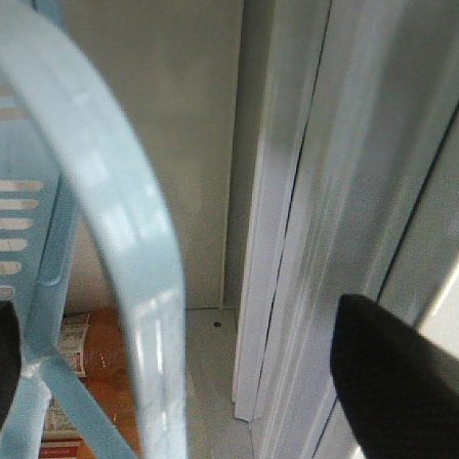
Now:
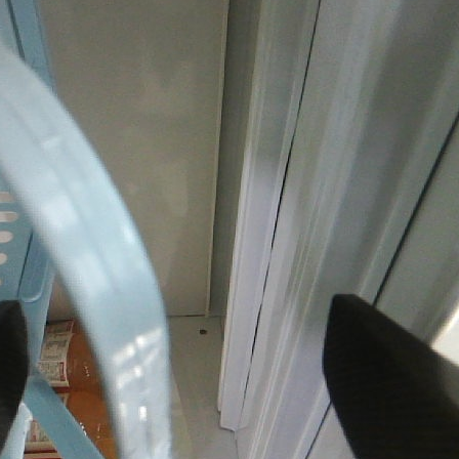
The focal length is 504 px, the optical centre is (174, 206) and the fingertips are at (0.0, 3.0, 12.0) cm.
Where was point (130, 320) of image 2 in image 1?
[153, 273]
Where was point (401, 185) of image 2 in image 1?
[410, 163]
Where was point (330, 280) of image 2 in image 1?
[341, 261]
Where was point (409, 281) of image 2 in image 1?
[412, 265]
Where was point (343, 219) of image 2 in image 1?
[355, 199]
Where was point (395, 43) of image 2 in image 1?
[406, 22]
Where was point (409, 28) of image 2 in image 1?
[418, 7]
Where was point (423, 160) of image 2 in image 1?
[432, 135]
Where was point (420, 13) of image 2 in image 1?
out of view
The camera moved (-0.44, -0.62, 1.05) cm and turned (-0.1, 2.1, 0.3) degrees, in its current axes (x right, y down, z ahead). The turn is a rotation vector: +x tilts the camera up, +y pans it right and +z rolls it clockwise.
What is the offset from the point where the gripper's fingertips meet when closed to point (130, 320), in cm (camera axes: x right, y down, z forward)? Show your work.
Same point in image 1: (153, 273)
Lens distortion: small
Corrected for the turn = (153, 273) rotated by (0.1, -2.1, -0.3) degrees = (135, 272)
Shift in y = 272 - 320 = -48 px
Pixels from centre = 272 - 206 = 66 px
Depth = (focal length * move down - pixels from centre * move ahead) / shift = (504 * (-0.62) - 66 * 1.05) / (-48) = (-312.48 - 69.3) / (-48) = -381.78 / (-48) = 8.0 cm
Right of the camera = (x - centre x) * depth / focal length = (130 - 174) * 8.0 / 504 = -0.7 cm
Down from the camera = (y - centre y) * depth / focal length = (320 - 206) * 8.0 / 504 = 1.8 cm
From the fingertips = (right, down, depth) - fingertips = (-0.7, 1.8, 8.0) - (0.0, 3.0, 12.0) = (-0.7, -1.2, -4.0) cm
Is that point where the fingertips would close? no
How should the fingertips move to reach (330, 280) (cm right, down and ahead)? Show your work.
Same point in image 1: (341, 261)
Lens distortion: small
Corrected for the turn = (341, 261) rotated by (0.1, -2.1, -0.3) degrees = (321, 259)
Shift in y = 259 - 280 = -21 px
Pixels from centre = 259 - 206 = 53 px
Depth = (focal length * move down - pixels from centre * move ahead) / shift = (504 * (-0.62) - 53 * 1.05) / (-21) = (-312.48 - 55.65) / (-21) = -368.13 / (-21) = 17.5 cm
Right of the camera = (x - centre x) * depth / focal length = (330 - 174) * 17.5 / 504 = 5.4 cm
Down from the camera = (y - centre y) * depth / focal length = (280 - 206) * 17.5 / 504 = 2.6 cm
From the fingertips = (right, down, depth) - fingertips = (5.4, 2.6, 17.5) - (0.0, 3.0, 12.0) = (5.4, -0.4, 5.5) cm
Is that point where the fingertips would close? no
